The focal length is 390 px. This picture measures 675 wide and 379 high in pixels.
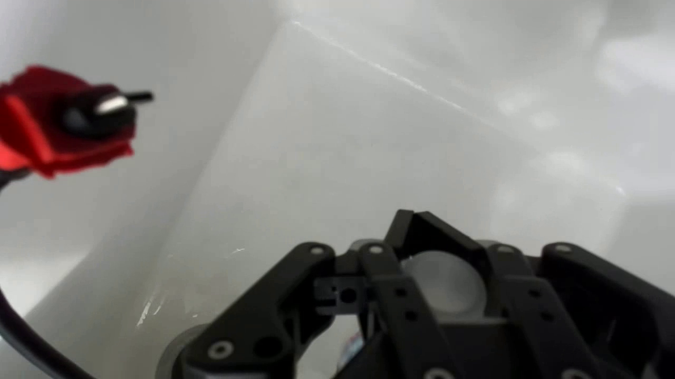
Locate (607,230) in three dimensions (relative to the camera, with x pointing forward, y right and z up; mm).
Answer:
(374, 258, -39)

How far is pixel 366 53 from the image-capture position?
1.256 ft

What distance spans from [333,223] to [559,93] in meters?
0.227

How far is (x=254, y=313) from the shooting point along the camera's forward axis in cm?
9.6

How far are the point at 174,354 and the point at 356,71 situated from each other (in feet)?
1.095

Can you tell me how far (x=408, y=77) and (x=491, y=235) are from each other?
17.6 centimetres

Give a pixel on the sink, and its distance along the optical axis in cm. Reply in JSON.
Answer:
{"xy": [364, 142], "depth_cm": 38.4}

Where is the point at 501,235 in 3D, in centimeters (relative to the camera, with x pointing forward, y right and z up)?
(38.1, 15.9, -4.5)

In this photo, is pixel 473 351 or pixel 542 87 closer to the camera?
pixel 473 351

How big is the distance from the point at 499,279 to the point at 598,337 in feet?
0.098

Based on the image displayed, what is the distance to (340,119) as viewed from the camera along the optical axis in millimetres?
385

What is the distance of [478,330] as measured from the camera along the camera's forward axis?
9.2 centimetres

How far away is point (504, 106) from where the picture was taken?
1.223 ft

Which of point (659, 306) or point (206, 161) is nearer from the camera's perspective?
point (659, 306)

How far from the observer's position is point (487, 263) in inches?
4.70

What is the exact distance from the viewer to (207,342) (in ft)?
0.282

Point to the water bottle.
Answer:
(448, 285)

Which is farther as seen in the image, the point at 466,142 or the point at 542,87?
the point at 466,142

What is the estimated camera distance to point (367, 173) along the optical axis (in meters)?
0.384
